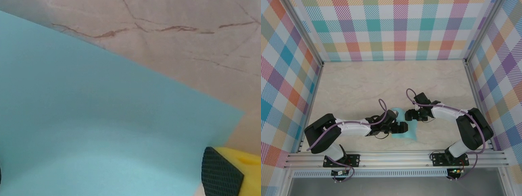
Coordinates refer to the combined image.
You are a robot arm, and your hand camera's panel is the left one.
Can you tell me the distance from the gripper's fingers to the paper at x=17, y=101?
approx 0.036 m
